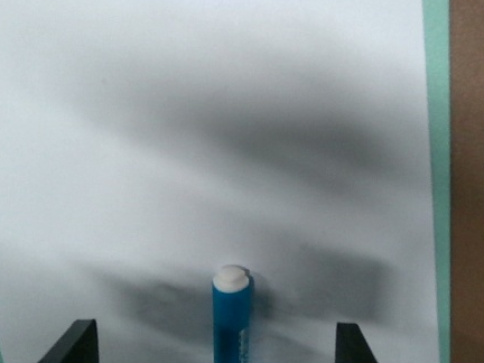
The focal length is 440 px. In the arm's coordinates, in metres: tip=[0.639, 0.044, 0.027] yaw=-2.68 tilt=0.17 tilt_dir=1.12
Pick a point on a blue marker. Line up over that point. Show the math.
Blue marker: pixel (232, 287)
Where the gripper would land: (227, 314)
Error right in the image ≈ 0.001 m
Error up in the image ≈ 0.011 m
Image right, in the arm's axes = (cos(yaw), sin(yaw)) = (cos(-2.68), sin(-2.68)) = (-0.895, -0.445)
Image up, in the arm's axes = (-sin(yaw), cos(yaw)) = (0.445, -0.895)
Move = error right · image right + error up · image up = 0.001 · (-0.895, -0.445) + 0.011 · (0.445, -0.895) = (0.004, -0.010) m
Goal = tip + move = (0.639, 0.044) + (0.004, -0.010) = (0.643, 0.034) m
Distance to move = √(0.004² + (-0.010)²) = 0.011 m
Lined up before moving (within 0.02 m)? 0.011 < 0.02, so yes
